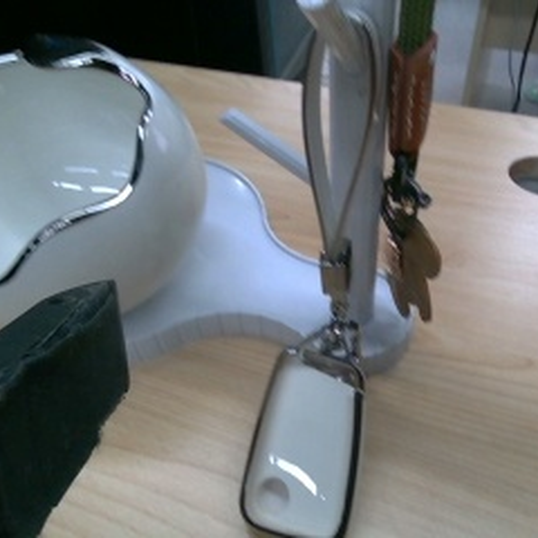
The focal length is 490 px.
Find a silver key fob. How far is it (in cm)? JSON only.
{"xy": [305, 442], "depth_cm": 17.7}
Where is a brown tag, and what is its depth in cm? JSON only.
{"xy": [413, 70], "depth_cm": 14.3}
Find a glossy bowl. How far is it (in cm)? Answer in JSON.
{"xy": [39, 189], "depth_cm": 25.3}
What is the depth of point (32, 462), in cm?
6.2
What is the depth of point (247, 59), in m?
1.47
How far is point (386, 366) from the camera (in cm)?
22.2
